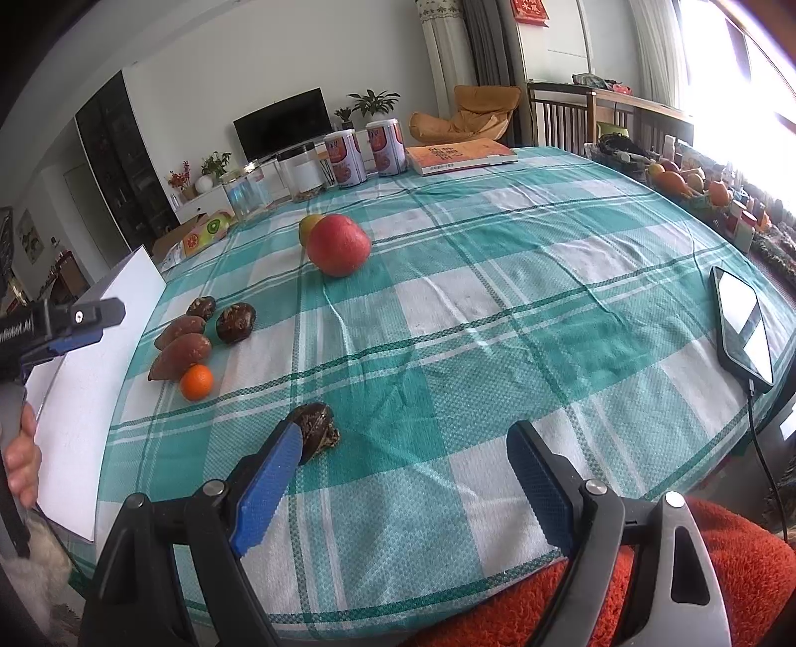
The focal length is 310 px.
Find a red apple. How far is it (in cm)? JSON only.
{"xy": [338, 246], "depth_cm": 28.2}
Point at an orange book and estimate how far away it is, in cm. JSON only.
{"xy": [441, 158], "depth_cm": 52.4}
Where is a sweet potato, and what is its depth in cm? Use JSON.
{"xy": [189, 349], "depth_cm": 24.3}
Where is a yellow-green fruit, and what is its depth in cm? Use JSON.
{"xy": [302, 225], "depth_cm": 35.7}
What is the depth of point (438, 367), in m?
0.213
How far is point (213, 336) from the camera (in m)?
0.300
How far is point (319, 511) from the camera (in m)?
0.154
